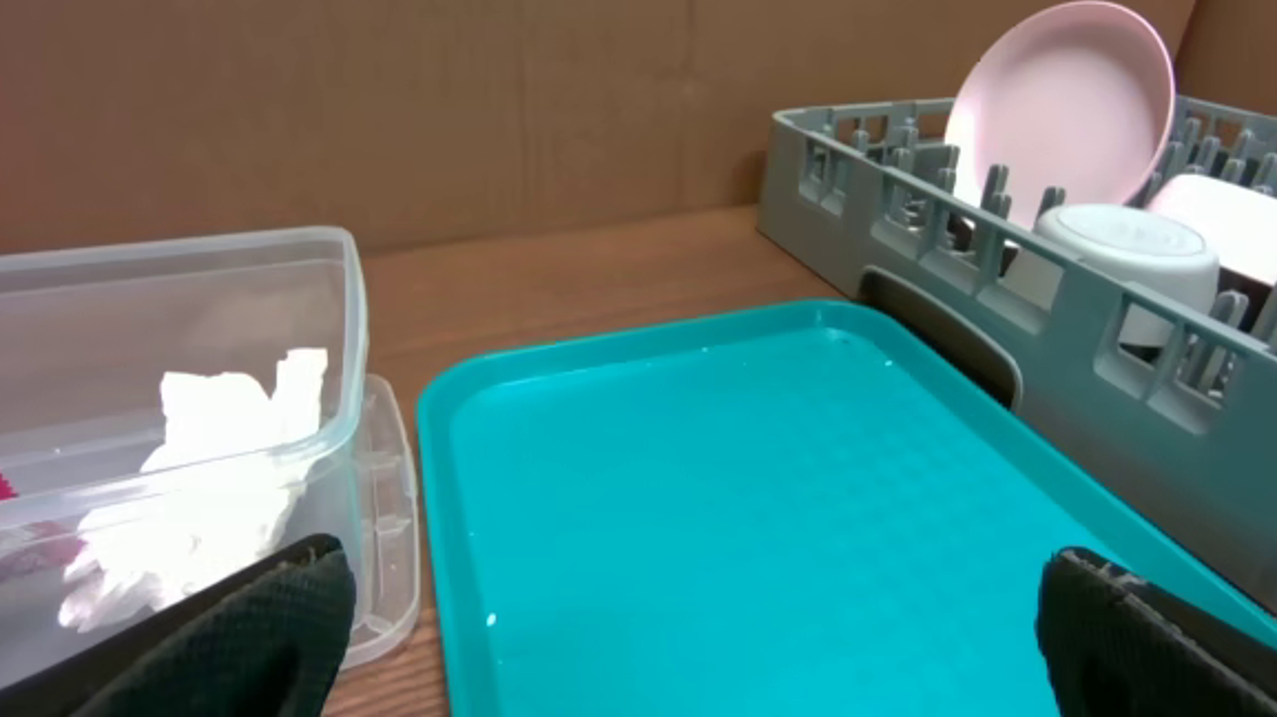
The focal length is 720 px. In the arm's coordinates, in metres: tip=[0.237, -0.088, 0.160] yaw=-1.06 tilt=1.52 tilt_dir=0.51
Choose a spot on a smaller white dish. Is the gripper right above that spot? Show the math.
Smaller white dish: pixel (1136, 244)
Where the gripper would land: below the image
Offset right in the image ~ 0.254 m
Offset up in the image ~ 0.315 m
Image right, in the arm's axes = (cos(yaw), sin(yaw)) = (cos(-1.06), sin(-1.06)) = (0.489, -0.872)
Image up, in the arm's axes = (-sin(yaw), cos(yaw)) = (0.872, 0.489)
Move = offset right * image right + offset up * image up = 0.254 * (0.489, -0.872) + 0.315 * (0.872, 0.489) = (0.399, -0.067) m
New position = tip + move = (0.237, -0.088) + (0.399, -0.067) = (0.636, -0.155) m
Distance to move = sqrt(0.399**2 + (-0.067)**2) = 0.405 m
Lined up (within 0.02 m)? 0.405 >= 0.02, so no
